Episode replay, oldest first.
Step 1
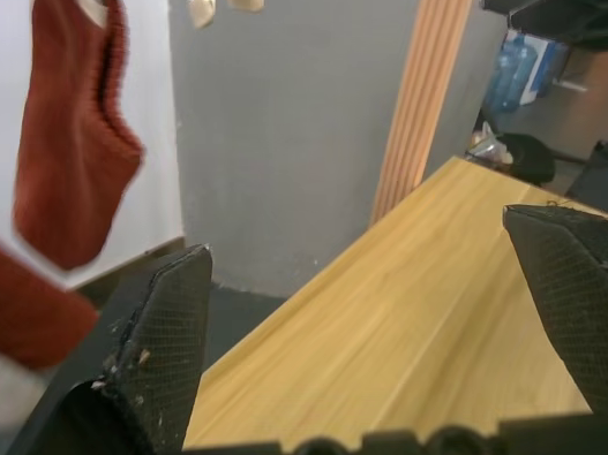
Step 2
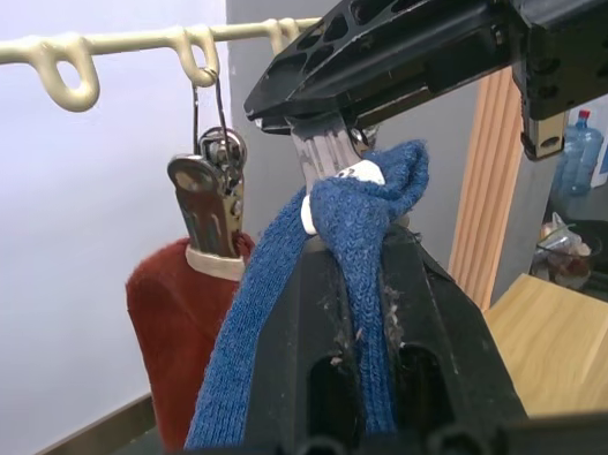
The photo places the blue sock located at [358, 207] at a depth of 0.087 m.
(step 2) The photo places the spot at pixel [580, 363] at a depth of 0.417 m.
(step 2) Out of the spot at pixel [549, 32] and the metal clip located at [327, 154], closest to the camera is the spot at pixel [549, 32].
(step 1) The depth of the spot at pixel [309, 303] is 0.331 m.
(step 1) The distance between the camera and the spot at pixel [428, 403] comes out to 0.274 m.
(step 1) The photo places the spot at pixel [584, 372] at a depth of 0.075 m.
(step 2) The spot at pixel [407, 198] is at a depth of 0.099 m.
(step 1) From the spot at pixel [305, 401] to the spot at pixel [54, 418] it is 0.220 m.
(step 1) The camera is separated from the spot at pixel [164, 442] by 0.072 m.
